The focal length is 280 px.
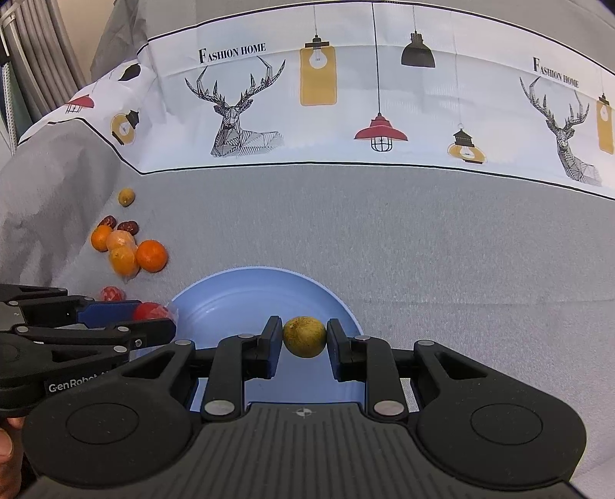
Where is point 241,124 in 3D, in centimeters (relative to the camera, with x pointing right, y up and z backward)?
(-10.8, 23.0, -45.6)

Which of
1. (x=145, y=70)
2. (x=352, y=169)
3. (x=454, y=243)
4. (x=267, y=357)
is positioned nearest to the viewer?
(x=267, y=357)

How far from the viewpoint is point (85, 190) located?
13.78 inches

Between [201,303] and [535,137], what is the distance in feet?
1.883

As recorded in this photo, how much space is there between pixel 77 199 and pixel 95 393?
431mm

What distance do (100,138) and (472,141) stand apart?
0.610m

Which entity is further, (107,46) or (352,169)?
(107,46)

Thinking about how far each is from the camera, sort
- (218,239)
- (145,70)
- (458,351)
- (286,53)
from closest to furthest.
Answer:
1. (458,351)
2. (218,239)
3. (286,53)
4. (145,70)

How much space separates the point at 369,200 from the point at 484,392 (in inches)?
11.80

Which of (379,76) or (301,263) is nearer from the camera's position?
(301,263)

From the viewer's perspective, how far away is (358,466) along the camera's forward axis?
0.132 feet

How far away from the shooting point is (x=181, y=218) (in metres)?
0.358

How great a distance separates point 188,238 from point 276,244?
0.115 meters

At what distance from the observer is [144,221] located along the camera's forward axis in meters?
0.367

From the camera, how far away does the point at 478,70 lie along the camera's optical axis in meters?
0.344

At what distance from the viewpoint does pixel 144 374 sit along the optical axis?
7.1 centimetres

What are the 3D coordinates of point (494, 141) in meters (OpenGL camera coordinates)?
(0.313, 0.190, -0.371)

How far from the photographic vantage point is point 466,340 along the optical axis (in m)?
0.219

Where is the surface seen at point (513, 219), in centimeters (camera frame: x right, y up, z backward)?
(26.3, 4.7, -29.1)

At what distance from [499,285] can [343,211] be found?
19.5 cm

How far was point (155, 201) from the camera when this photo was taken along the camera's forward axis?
0.391m

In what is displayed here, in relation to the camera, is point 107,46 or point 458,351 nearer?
point 458,351

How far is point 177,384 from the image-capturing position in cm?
6.7
